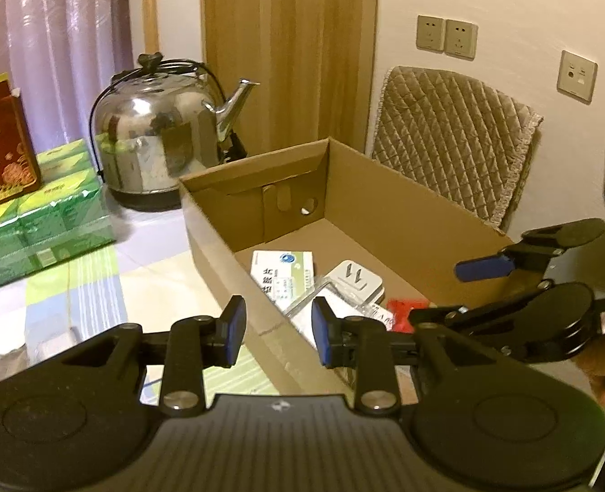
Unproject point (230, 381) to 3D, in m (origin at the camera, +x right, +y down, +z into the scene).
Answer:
(-0.066, 0.129, 0.298)

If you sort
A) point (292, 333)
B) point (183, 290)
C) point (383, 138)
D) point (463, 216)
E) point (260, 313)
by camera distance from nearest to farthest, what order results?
1. point (292, 333)
2. point (260, 313)
3. point (463, 216)
4. point (183, 290)
5. point (383, 138)

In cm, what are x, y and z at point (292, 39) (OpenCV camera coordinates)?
(-1.6, -46.2, 65.7)

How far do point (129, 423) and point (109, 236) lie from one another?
45.1 cm

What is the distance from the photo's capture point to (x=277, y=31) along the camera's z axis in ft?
2.04

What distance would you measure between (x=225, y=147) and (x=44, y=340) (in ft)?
1.40

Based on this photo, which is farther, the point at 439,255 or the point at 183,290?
the point at 183,290

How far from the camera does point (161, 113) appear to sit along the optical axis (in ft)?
1.50

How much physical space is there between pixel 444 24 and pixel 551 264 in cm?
72.6

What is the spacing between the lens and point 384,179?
0.38 meters

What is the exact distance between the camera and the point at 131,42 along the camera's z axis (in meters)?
1.05

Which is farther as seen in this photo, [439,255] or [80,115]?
[80,115]

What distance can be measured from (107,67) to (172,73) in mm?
909

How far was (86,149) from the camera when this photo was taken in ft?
1.58

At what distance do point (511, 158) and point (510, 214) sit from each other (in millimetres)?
163

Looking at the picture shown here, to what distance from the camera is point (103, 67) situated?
103.5cm

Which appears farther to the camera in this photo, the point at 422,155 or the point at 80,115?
the point at 80,115

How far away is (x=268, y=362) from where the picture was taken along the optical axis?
0.900 feet

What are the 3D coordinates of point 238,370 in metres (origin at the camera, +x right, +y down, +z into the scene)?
(-0.061, 0.121, 0.308)

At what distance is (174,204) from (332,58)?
0.55m

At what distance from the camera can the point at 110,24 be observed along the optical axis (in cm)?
94.9

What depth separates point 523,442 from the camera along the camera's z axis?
44 millimetres

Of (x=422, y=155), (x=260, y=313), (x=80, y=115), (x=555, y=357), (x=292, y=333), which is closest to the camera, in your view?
(x=555, y=357)
